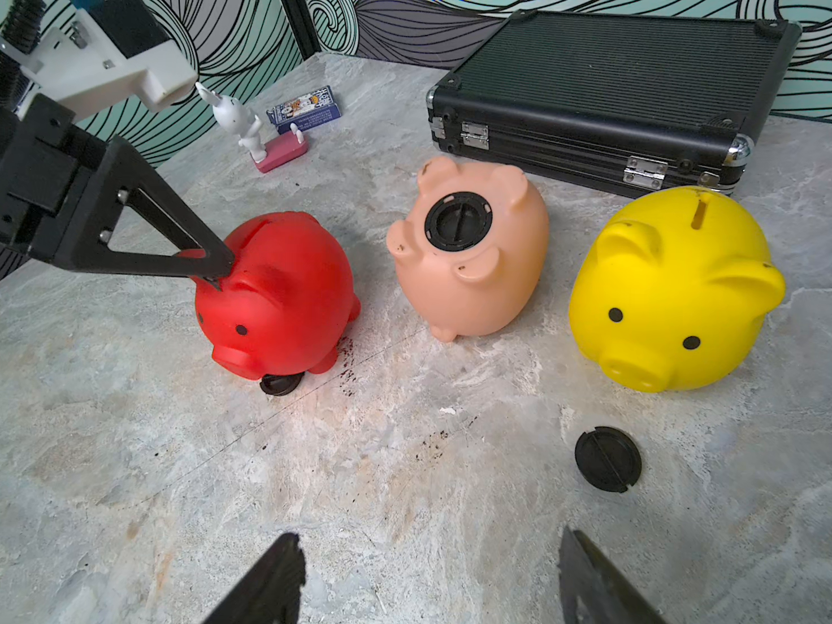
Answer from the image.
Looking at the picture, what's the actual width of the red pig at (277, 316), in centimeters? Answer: About 8.5 cm, judging by the image.
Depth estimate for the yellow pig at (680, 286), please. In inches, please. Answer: Approximately 7.5 in.
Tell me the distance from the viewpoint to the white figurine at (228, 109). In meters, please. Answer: Approximately 0.448 m.
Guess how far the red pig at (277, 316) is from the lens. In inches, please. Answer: Maybe 10.0 in.
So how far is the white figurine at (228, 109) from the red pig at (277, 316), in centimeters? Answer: It's about 33.2 cm.
